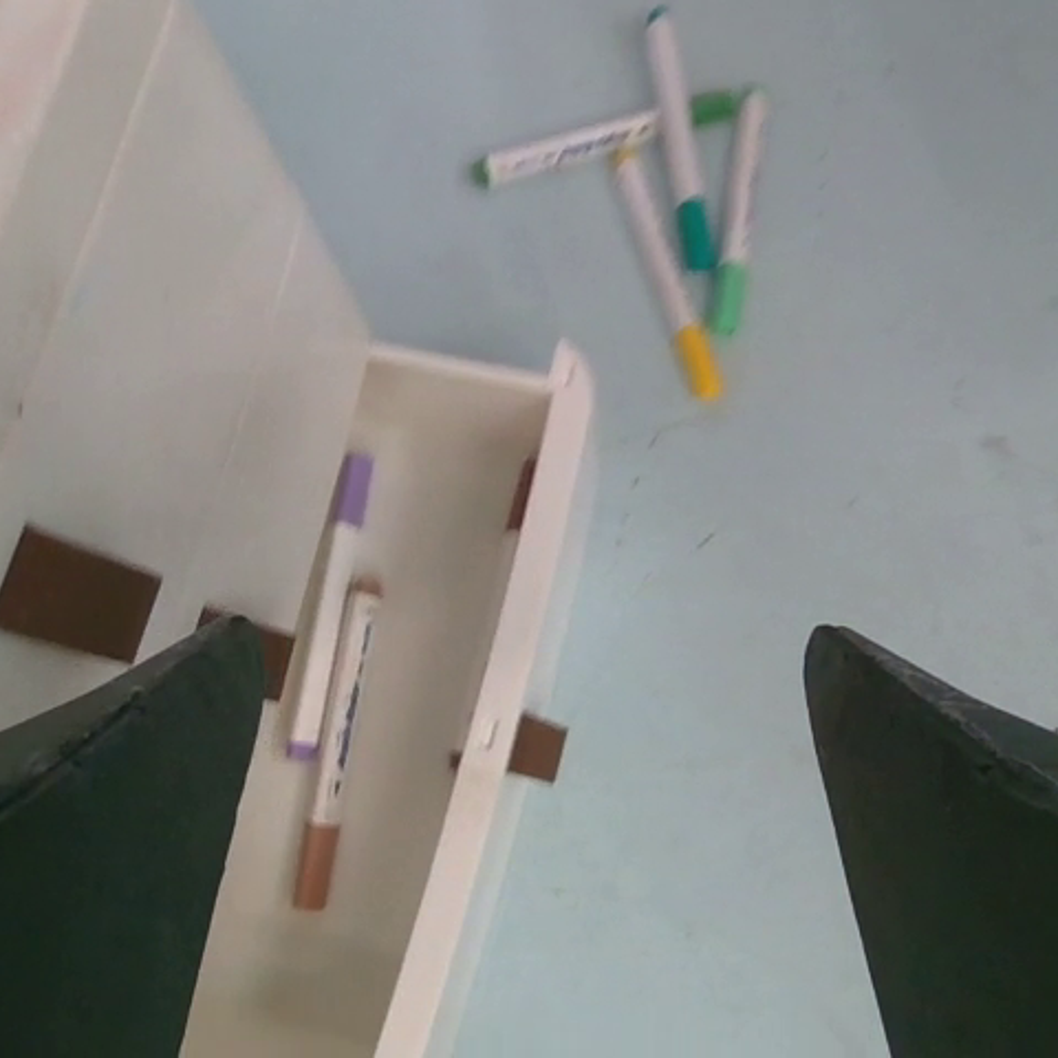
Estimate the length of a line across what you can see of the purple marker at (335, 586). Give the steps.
Actual size ≈ 12.1 cm
Opposite edges: (299, 759), (363, 455)
Size in pixels = √((363 − 299)² + (759 − 455)²) = 311 px
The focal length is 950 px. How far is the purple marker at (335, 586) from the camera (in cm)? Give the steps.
Distance = focal length × actual size / size in pixels = 950 × 12.1 / 311 = 37.0 cm
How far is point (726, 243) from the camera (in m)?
0.409
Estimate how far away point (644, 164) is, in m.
0.431
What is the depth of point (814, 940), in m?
0.338
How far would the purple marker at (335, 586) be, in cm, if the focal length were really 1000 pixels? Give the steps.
Distance = focal length × actual size / size in pixels = 1000 × 12.1 / 311 = 38.9 cm
